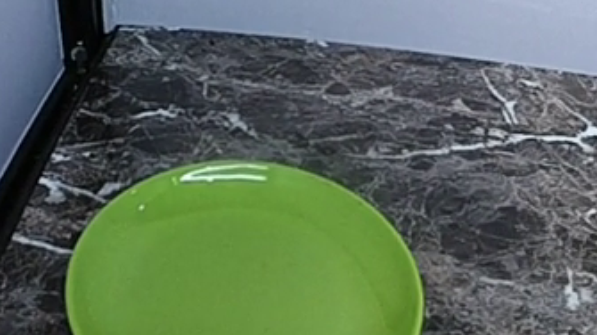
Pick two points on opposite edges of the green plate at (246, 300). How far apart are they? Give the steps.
True size ≈ 14.7 cm
Edges: (66, 300), (423, 300)
Apparent size = 423 − 66 = 357 px
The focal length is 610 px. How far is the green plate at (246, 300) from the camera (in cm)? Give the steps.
Depth = focal length × true size / apparent size = 610 × 14.7 / 357 = 25.1 cm
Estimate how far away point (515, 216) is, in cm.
31.6
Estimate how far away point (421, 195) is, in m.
0.33
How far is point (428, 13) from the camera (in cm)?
47.6
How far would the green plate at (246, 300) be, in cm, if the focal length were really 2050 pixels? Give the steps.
Depth = focal length × true size / apparent size = 2050 × 14.7 / 357 = 84.4 cm
